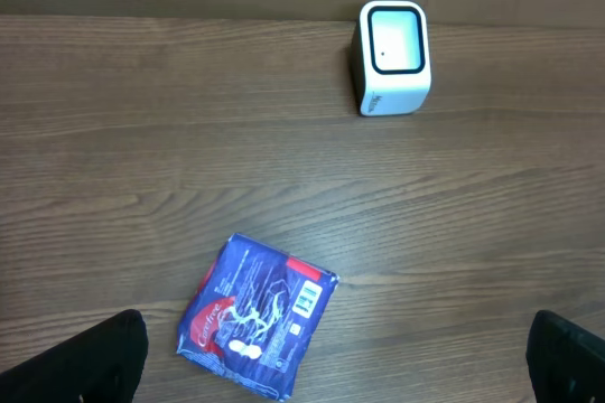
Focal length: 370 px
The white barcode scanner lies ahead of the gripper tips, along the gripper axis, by 16.6 in.
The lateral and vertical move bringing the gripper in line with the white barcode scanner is 2.9 in to the right and 2.1 in up.
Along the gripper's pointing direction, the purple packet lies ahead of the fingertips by 7.6 in.
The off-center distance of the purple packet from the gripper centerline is 2.8 in to the left.
